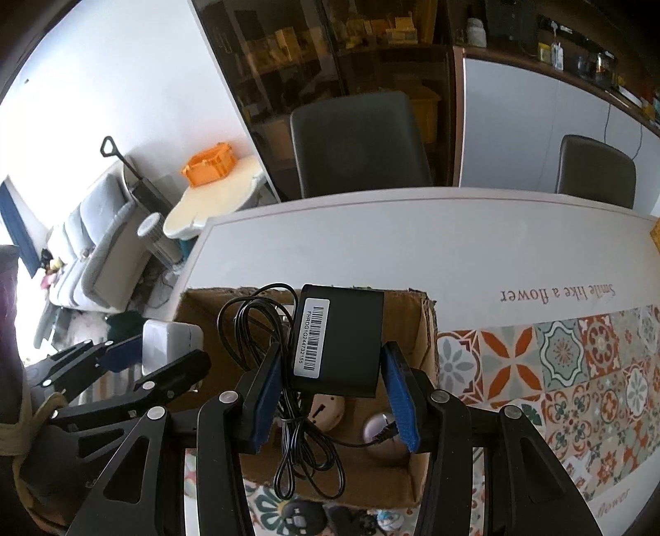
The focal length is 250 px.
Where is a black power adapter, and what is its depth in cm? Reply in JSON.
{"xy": [338, 326], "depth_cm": 11.4}
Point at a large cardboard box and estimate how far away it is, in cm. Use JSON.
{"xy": [374, 484], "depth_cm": 16.4}
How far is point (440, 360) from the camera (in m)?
0.288
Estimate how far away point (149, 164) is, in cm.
135.0
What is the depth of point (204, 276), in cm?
46.9
